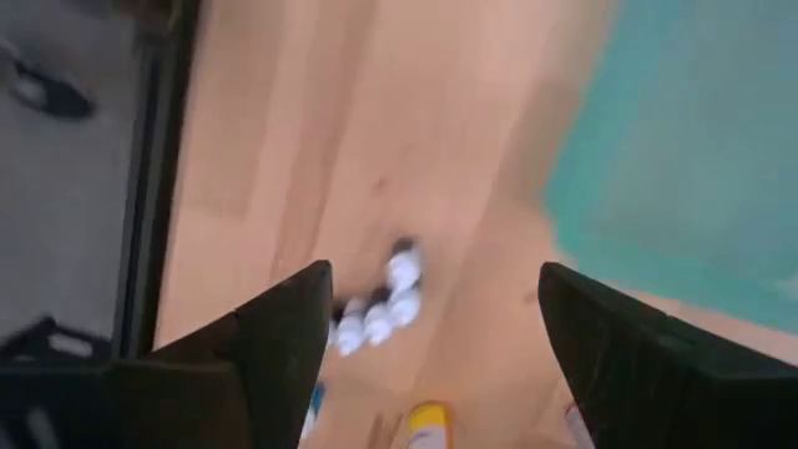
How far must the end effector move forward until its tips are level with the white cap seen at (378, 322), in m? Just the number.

0.102

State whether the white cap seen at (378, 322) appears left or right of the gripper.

left

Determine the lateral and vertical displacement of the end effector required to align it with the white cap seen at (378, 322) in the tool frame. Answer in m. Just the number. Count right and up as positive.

(-0.021, -0.078)

